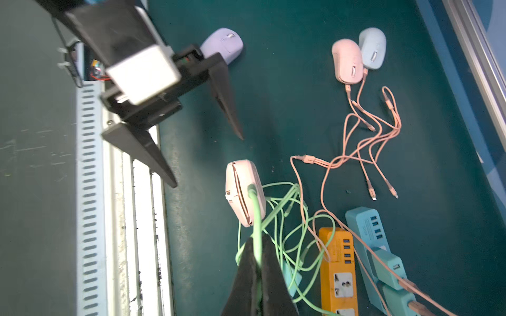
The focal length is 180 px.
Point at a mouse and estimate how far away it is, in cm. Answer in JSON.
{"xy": [371, 37], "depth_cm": 43.1}
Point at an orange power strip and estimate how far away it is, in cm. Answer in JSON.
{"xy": [338, 278], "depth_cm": 30.7}
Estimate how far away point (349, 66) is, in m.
0.40
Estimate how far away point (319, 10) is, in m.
0.46
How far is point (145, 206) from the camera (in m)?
0.31
